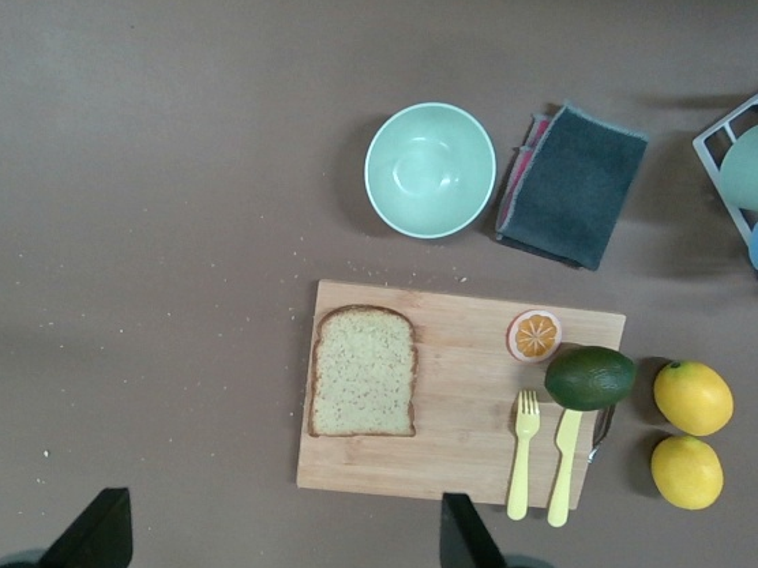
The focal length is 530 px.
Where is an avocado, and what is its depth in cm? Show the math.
Position in the image: (589, 377)
Edges: (590, 346), (590, 410)
Span in the image = 410 - 346 = 64 px
Physical span ~ 6.3 cm
Depth = focal length * physical span / span in the image = 530 * 6.3 / 64 = 52.2 cm
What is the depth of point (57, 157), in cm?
51.7
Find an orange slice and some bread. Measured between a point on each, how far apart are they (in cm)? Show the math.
Orange slice: pixel (535, 331), depth ~ 55.2 cm
Bread: pixel (366, 357), depth ~ 54.6 cm
Difference across the image ~ 18.0 cm
Depth difference = 55.2 - 54.6 = 0.6 cm
Total distance = sqrt(difference across the image**2 + depth difference**2) = sqrt(18.0**2 + 0.6**2) = 18.0 cm
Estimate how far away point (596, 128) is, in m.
0.507
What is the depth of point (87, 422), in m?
0.584
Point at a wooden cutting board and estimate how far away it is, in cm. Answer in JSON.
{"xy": [460, 450], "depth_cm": 58.6}
